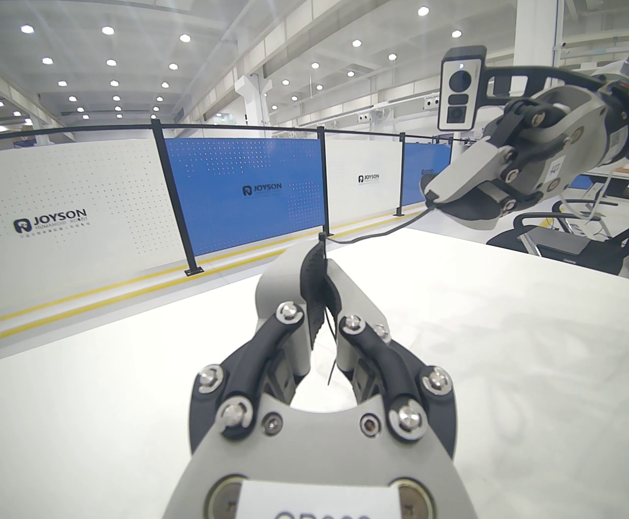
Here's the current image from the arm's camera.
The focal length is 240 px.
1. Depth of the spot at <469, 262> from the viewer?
0.51 m
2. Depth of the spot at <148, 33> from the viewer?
3.48 m
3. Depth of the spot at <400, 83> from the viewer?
4.88 m
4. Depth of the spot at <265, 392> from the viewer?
0.07 m
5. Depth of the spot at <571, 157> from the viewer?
0.17 m
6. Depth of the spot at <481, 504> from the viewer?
0.14 m
